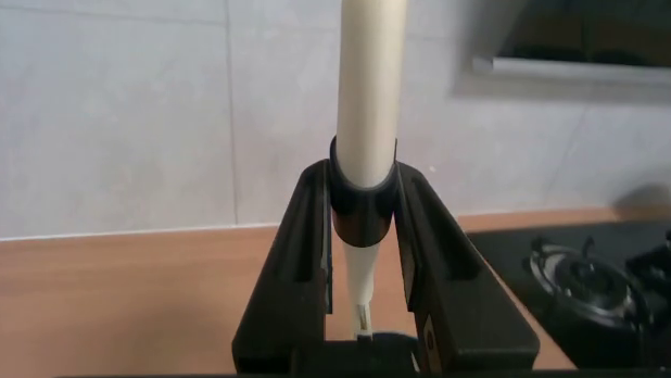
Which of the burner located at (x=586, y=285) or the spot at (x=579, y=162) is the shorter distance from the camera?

the burner located at (x=586, y=285)

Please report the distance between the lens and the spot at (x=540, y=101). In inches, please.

roughly 33.1 in

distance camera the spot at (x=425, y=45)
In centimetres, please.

roughly 68.7 cm

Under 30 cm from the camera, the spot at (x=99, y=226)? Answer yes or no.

no

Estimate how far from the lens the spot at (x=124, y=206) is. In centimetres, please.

roughly 70.3 cm

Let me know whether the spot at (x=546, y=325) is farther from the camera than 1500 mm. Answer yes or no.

no

